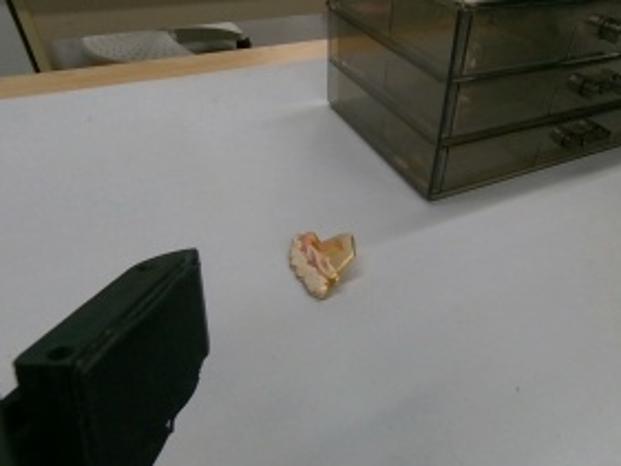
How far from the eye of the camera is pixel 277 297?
218 millimetres

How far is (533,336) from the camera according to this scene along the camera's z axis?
0.644ft

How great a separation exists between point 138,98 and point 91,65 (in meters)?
1.612

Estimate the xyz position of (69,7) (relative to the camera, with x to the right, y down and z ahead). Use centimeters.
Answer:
(-58.2, -55.0, 125.2)

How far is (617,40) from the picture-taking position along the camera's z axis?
0.833ft

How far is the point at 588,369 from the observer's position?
0.600 feet

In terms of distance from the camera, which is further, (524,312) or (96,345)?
(524,312)

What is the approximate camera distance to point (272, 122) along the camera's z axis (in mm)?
340

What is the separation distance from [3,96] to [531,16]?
39.3cm

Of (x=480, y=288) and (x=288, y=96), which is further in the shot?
(x=288, y=96)

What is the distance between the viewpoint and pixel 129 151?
1.020 feet

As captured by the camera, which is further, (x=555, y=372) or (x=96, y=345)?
(x=555, y=372)

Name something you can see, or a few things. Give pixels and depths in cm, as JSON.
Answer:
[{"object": "clip", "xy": [323, 263], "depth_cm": 22.2}]

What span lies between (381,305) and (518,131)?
5.34 inches

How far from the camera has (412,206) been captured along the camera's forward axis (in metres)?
0.267

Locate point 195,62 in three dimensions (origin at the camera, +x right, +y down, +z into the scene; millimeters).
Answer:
(-105, -158, 464)

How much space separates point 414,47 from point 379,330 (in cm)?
14.3

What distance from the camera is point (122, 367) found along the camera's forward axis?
0.069 m
